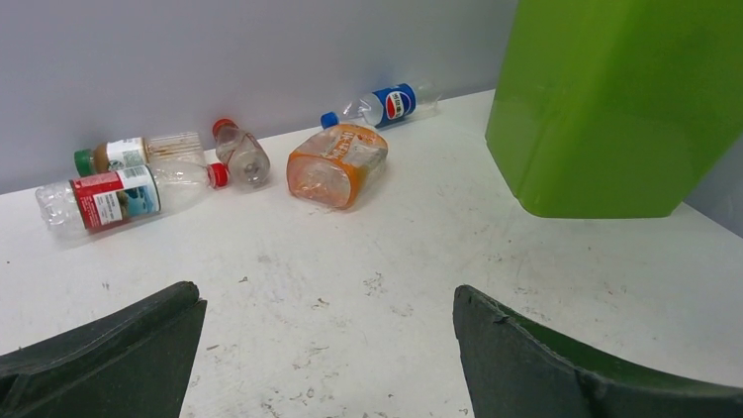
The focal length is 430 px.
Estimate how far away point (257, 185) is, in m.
0.624
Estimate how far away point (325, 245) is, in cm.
54.7
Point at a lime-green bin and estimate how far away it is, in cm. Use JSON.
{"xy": [629, 94], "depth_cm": 46.6}
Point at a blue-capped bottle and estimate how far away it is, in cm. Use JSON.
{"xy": [405, 99], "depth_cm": 73.6}
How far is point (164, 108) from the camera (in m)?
0.624
